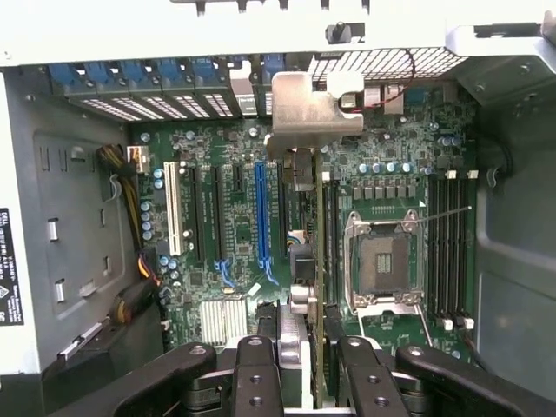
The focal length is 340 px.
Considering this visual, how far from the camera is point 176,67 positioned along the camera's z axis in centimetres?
19.5

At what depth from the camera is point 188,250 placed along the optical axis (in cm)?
32.6

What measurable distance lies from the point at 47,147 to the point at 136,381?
178 mm

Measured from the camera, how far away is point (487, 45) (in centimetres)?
18.4

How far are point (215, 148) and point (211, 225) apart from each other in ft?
0.235

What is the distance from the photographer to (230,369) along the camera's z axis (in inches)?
3.88

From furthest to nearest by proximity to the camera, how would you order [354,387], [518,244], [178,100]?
[518,244] > [178,100] > [354,387]

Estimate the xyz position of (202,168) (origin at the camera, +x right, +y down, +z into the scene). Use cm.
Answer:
(-6.9, -4.2, 31.9)

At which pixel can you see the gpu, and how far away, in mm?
(301, 174), 121 mm

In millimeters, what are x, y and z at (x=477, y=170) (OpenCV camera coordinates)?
(192, -40, 325)

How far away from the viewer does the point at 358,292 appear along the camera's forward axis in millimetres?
331

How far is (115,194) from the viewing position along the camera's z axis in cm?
27.4

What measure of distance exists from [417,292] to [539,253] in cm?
11.0

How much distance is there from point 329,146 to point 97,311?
237 mm

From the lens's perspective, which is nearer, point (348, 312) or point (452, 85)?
point (452, 85)

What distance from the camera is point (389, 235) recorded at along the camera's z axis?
0.327 metres

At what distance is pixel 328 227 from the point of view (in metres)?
0.325

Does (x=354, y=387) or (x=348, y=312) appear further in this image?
(x=348, y=312)

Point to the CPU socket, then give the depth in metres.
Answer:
(382, 260), 0.329 metres
